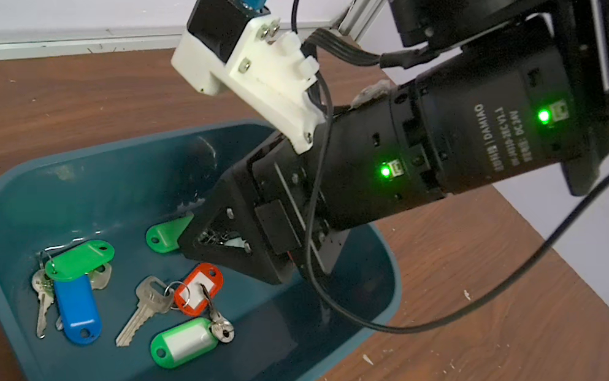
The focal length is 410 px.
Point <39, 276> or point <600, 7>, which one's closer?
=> point <600, 7>
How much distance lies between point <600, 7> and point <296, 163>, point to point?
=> about 117 mm
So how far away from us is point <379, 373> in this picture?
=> about 333 mm
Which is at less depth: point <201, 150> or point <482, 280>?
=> point <201, 150>
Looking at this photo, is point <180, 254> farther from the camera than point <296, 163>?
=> yep
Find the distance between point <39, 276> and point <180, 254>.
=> about 101 mm
